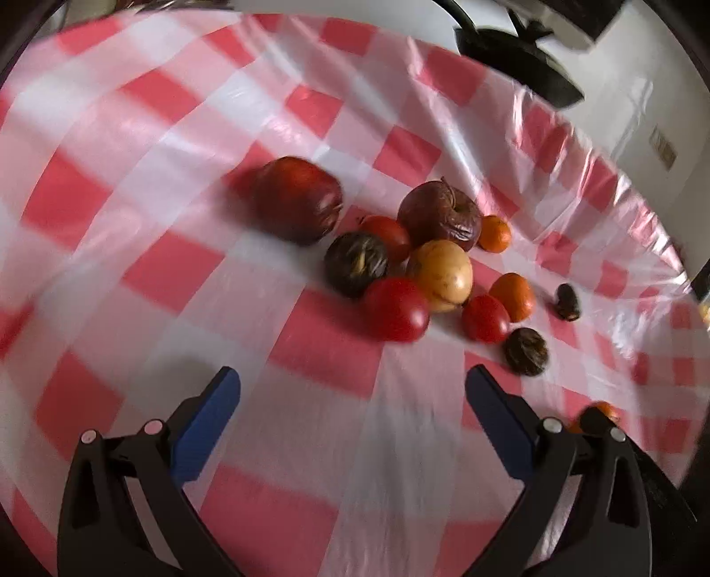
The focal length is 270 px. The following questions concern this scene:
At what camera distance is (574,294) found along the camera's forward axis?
0.733 feet

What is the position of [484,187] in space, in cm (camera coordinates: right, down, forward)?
(14.2, -11.4, 25.9)

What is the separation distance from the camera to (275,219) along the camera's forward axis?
0.552 ft

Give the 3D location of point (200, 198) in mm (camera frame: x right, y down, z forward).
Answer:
(-115, -70, 172)

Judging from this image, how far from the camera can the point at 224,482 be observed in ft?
0.29

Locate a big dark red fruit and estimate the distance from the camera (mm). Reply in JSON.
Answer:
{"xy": [295, 198], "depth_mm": 160}

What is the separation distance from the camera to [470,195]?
0.27 m

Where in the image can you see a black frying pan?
(519, 58)

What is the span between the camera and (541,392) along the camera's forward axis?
0.549 ft

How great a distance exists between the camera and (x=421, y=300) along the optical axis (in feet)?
0.48

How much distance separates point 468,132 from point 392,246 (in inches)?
6.35

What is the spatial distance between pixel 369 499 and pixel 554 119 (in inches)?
13.34

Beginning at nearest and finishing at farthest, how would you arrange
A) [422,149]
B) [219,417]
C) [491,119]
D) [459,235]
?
[219,417], [459,235], [491,119], [422,149]

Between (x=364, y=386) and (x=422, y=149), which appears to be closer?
(x=364, y=386)

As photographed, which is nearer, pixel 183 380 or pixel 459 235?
pixel 183 380

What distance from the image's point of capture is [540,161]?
8.26 inches

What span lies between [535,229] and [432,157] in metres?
0.15

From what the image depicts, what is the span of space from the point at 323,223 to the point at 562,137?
25.6 cm

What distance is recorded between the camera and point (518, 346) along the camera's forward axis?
168mm
